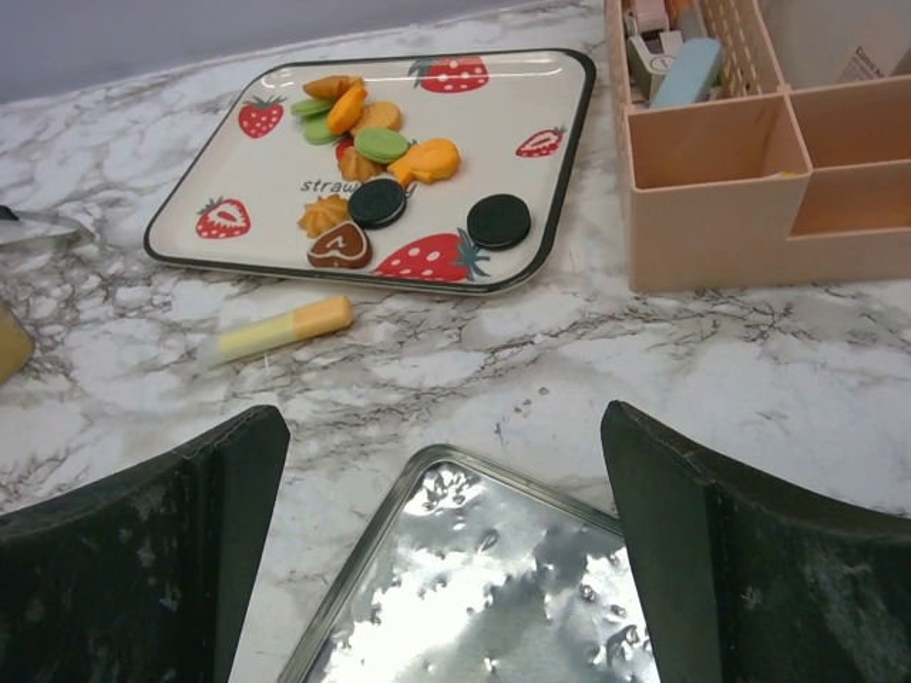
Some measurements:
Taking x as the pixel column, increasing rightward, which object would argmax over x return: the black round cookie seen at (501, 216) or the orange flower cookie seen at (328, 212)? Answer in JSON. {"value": "the black round cookie"}
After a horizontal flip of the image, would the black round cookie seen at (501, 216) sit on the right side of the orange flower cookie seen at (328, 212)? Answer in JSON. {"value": "no"}
